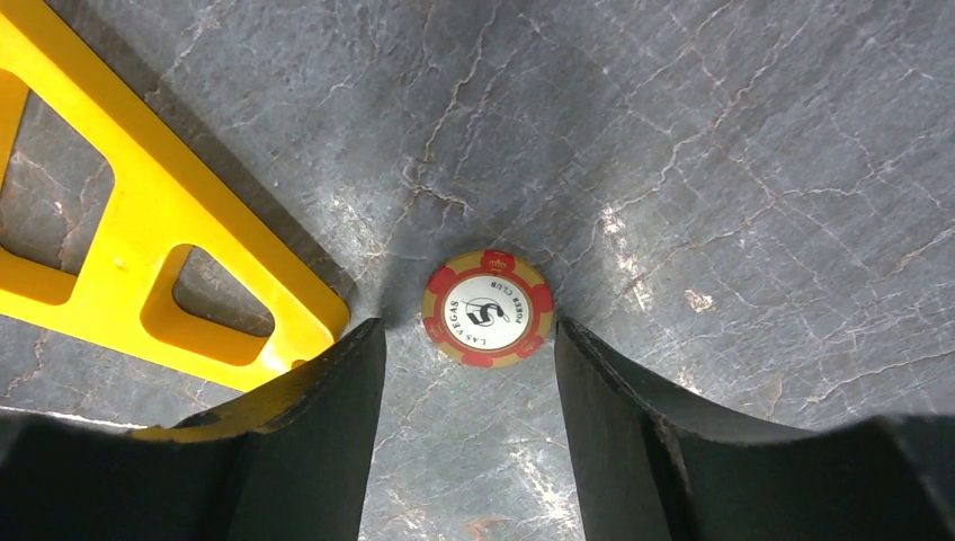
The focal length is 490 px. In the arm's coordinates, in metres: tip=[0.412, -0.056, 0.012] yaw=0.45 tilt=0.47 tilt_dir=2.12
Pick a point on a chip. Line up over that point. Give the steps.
Chip: at (489, 301)
Where the gripper would land: (469, 326)
Error right in the image ≈ 0.006 m
Error up in the image ≈ 0.010 m
Image right, in the arm's axes = (cos(yaw), sin(yaw)) = (cos(0.45), sin(0.45)) = (0.900, 0.435)
Image up, in the arm's axes = (-sin(yaw), cos(yaw)) = (-0.435, 0.900)
Move = error right · image right + error up · image up = 0.006 · (0.900, 0.435) + 0.010 · (-0.435, 0.900) = (0.001, 0.012) m
Target = tip + move = (0.412, -0.056) + (0.001, 0.012) = (0.413, -0.044) m
Length of the move = √(0.001² + 0.012²) = 0.012 m
Lined up before moving (within 0.02 m)? 0.012 < 0.02, so yes
